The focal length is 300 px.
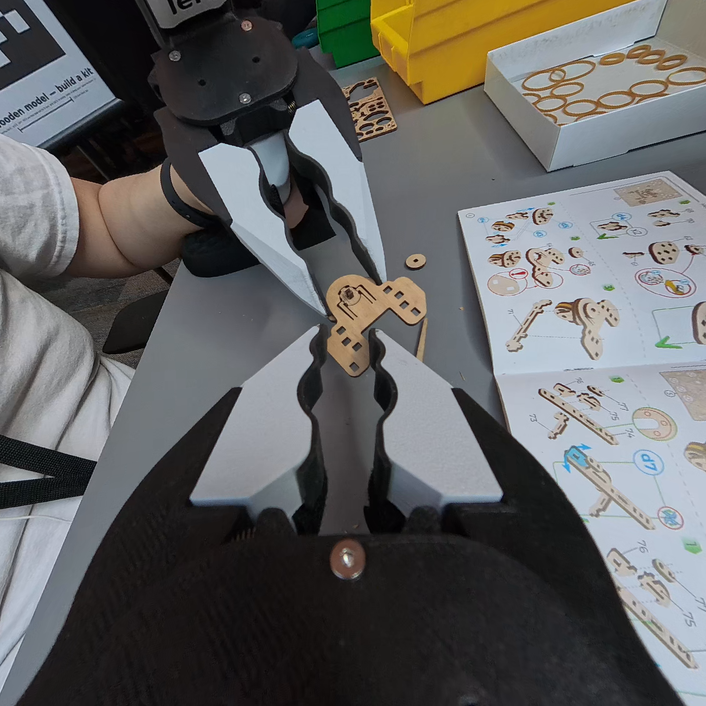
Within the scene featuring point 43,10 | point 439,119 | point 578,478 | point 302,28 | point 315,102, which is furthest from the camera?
point 302,28

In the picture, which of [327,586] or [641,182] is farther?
[641,182]

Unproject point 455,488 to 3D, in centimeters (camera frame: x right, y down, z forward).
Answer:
(2.2, 3.0, 6.5)

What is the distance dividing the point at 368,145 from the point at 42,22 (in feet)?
1.907

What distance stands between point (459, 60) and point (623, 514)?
43.9 centimetres

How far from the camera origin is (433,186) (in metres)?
0.273

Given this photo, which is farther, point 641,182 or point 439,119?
point 439,119

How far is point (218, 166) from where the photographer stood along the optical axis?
148mm

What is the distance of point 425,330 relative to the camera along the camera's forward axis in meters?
0.190

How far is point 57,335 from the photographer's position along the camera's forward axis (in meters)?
0.259

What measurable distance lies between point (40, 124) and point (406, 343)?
0.756 meters

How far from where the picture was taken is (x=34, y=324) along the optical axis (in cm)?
24.4

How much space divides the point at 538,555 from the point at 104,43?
1365mm

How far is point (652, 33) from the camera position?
0.303 meters

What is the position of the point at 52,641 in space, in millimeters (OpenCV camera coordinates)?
(-155, 148, 152)

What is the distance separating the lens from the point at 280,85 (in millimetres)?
151

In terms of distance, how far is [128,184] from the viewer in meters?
0.290

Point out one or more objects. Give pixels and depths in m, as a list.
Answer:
- thin stick [421,340]: 0.187 m
- punched sheet [370,110]: 0.385 m
- yellow bin [477,46]: 0.319 m
- booklet [592,305]: 0.162 m
- small wooden washer [415,262]: 0.224 m
